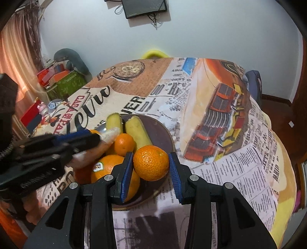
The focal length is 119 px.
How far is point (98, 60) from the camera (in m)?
1.18
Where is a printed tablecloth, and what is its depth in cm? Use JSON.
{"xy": [220, 119], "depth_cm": 21.7}
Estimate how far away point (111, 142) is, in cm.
15.9
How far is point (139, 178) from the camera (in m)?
0.14
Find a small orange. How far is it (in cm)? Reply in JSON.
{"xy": [151, 162], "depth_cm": 10.2}
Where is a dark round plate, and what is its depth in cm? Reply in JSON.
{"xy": [161, 130], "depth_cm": 21.2}
